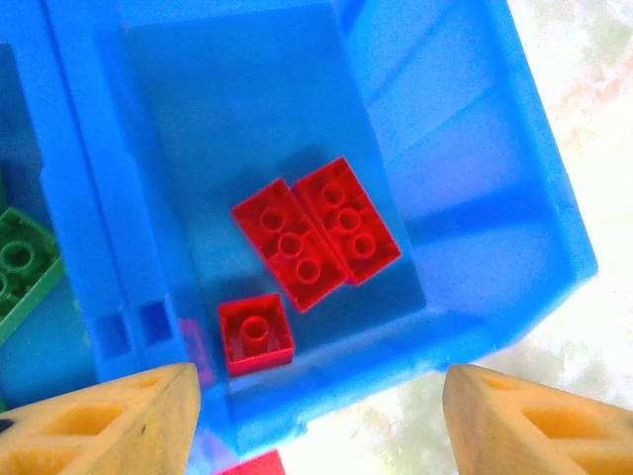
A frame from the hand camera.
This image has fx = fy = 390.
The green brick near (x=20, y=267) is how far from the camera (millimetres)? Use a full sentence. The estimated depth of the green brick near (x=20, y=267) from the camera is 174 millimetres.
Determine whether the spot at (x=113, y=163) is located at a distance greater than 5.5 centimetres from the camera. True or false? true
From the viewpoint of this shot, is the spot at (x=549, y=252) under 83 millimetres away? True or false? false
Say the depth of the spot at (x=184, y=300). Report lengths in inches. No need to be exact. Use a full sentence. Measured from the camera, the spot at (x=184, y=300) is 5 inches away.
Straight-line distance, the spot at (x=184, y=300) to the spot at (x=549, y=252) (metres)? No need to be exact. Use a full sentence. A straight line from the spot at (x=184, y=300) to the spot at (x=549, y=252) would be 0.13 metres long.
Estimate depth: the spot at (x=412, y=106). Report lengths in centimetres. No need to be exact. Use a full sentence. In camera coordinates, the spot at (x=412, y=106) has a depth of 20 centimetres.
